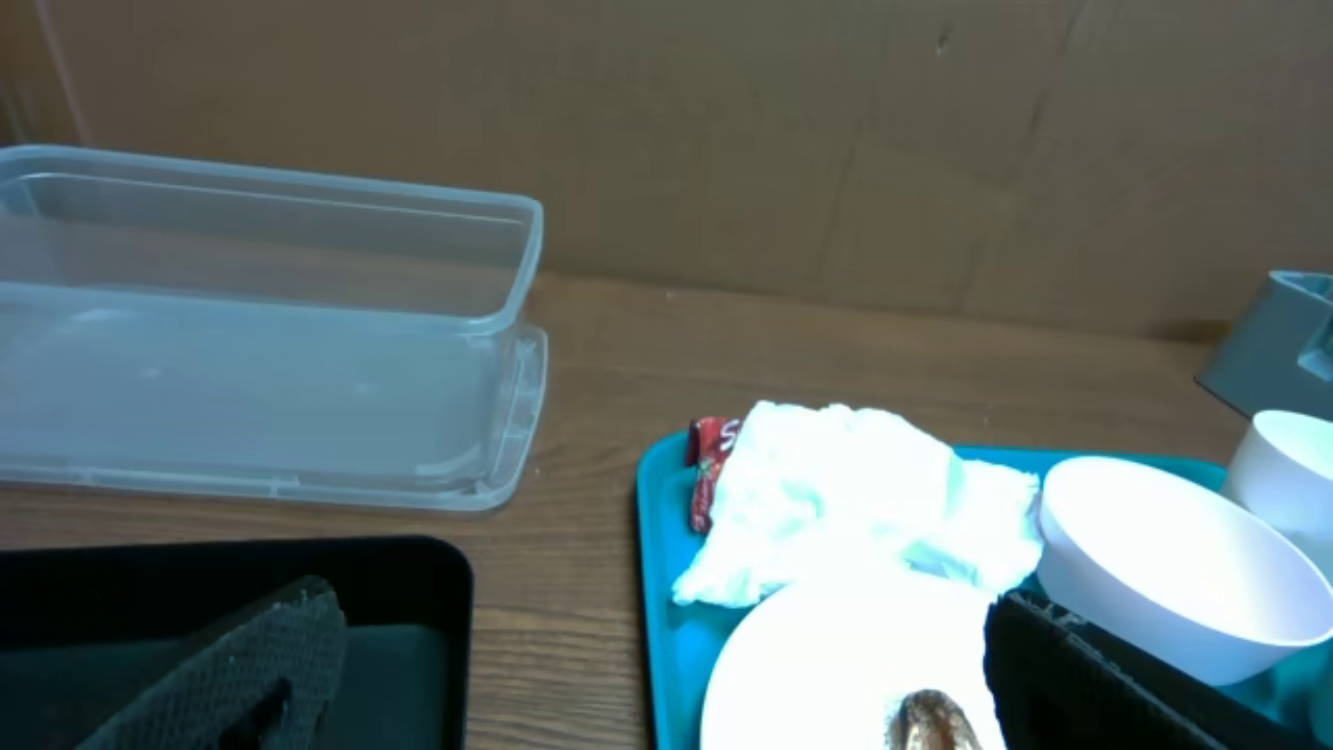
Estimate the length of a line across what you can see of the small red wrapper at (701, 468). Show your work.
Actual size ≈ 4.9 cm
Opposite edges: (689, 509), (718, 418)
Size in the image = sqrt((718 - 689)^2 + (509 - 418)^2) = 96 px
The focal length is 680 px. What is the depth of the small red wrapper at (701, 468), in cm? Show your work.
Depth = focal length * actual size / size in the image = 680 * 4.9 / 96 = 34.7 cm
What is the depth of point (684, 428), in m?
0.428
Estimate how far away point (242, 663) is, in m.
0.073
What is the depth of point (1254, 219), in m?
0.614
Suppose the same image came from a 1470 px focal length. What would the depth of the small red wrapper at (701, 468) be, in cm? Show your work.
Depth = focal length * actual size / size in the image = 1470 * 4.9 / 96 = 75.0 cm
